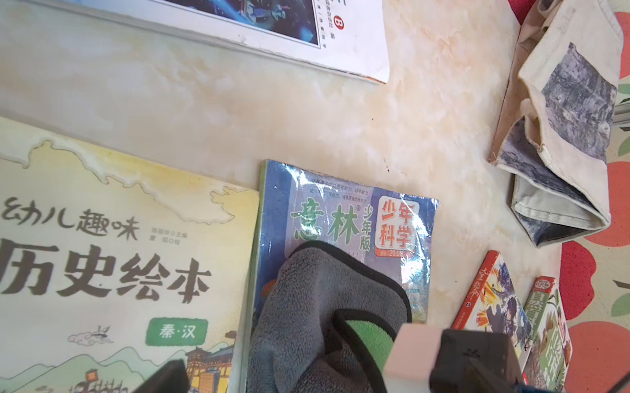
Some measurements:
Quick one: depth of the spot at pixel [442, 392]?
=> Approximately 9.5 cm
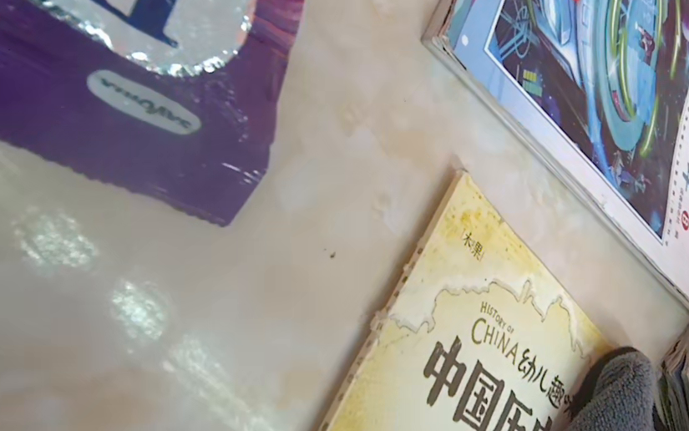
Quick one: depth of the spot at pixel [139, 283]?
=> Approximately 15.2 cm
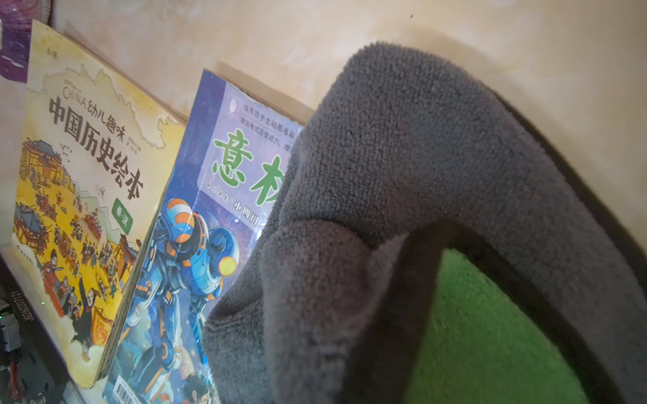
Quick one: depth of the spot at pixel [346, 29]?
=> Approximately 11.0 cm
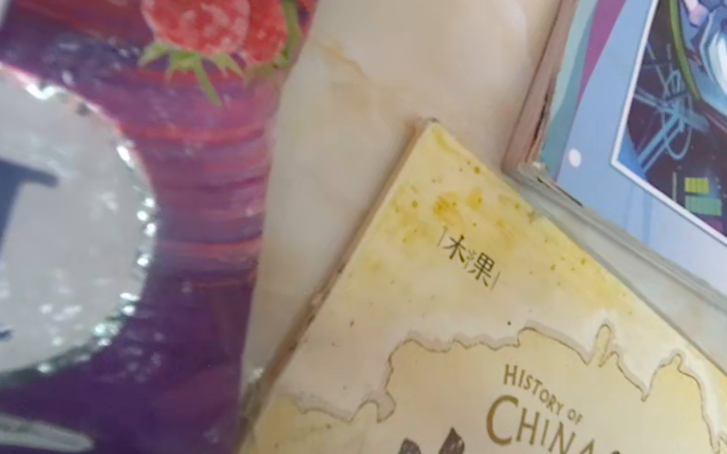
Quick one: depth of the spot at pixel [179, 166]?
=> Approximately 8.5 cm
